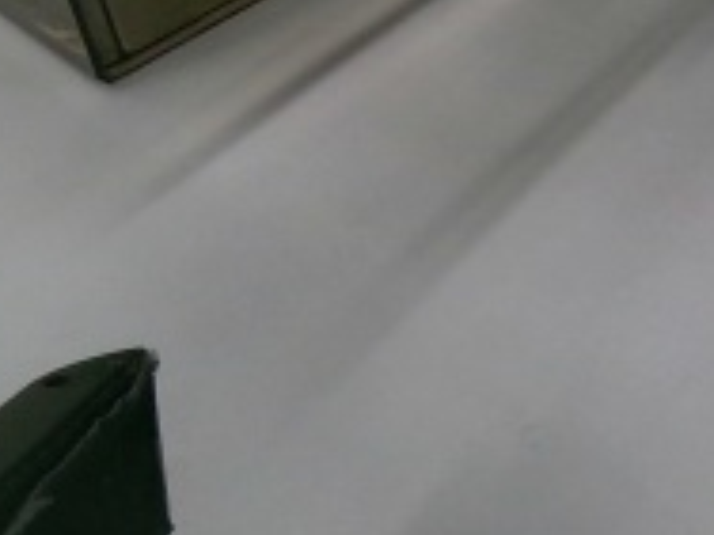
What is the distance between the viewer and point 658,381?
16.9 centimetres

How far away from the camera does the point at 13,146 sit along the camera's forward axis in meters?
0.225

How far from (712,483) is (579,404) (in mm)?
31

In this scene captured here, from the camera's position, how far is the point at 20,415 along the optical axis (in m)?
0.079

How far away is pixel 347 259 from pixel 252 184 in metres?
0.034

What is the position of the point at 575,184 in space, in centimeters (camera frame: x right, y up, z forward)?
(5.5, 2.1, 20.6)

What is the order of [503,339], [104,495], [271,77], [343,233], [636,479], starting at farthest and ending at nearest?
[271,77] → [343,233] → [503,339] → [636,479] → [104,495]

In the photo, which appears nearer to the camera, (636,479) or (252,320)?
(636,479)

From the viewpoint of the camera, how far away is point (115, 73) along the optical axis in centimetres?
23.7

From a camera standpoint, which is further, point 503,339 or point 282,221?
point 282,221

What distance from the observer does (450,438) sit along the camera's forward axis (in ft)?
0.539

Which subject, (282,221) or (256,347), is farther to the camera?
(282,221)

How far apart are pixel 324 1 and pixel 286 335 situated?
12.1cm

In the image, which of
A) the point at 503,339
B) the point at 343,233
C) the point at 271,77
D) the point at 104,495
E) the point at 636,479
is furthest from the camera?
the point at 271,77

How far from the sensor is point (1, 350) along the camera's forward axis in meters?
0.184

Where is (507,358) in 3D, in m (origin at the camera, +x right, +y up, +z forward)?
(0.033, -0.020, 0.175)

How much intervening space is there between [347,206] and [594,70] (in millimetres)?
85

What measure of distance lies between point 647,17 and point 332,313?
14.1 centimetres

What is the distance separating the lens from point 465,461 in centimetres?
16.1

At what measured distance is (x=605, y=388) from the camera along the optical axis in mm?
169

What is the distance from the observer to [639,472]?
6.16 inches

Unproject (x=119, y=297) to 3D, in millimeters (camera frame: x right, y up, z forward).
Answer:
(-53, -7, 192)

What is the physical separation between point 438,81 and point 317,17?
0.045 m
